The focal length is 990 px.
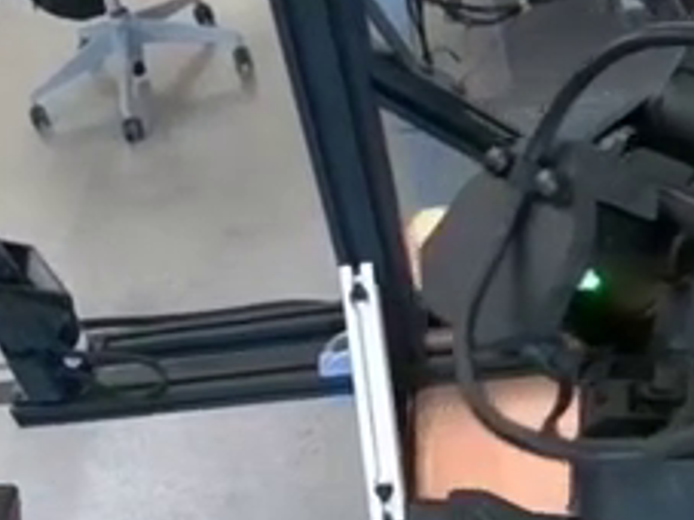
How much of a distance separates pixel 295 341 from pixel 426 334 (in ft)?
0.296

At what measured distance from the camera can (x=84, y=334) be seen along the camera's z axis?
2.369 ft

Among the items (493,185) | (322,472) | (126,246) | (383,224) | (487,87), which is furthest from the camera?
(126,246)

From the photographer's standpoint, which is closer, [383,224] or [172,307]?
[383,224]

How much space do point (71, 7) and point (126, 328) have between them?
71.35 inches

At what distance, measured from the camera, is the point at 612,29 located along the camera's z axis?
2114 millimetres

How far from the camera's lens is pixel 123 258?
7.509 feet

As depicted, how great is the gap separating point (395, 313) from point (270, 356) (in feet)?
0.373

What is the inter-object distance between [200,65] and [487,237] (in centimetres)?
269.5

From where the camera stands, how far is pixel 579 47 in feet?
6.843

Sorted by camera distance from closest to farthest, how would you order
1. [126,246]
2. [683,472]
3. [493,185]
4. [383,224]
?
[683,472], [493,185], [383,224], [126,246]

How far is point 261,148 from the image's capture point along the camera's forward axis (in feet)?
8.301

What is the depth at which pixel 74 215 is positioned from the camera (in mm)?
2477

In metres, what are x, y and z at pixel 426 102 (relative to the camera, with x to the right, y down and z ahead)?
(0.037, -0.080, 0.540)

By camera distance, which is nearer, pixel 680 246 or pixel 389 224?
pixel 680 246

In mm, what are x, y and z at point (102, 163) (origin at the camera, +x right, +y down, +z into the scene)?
(-661, -262, 2648)

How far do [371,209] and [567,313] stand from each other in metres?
0.235

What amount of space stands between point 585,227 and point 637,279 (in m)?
0.032

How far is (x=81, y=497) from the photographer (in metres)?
1.769

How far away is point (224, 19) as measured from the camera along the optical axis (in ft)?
10.246

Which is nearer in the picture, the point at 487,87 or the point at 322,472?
the point at 322,472

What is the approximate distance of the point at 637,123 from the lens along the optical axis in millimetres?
396

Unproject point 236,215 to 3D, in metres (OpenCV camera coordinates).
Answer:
(-0.261, -0.102, 2.323)
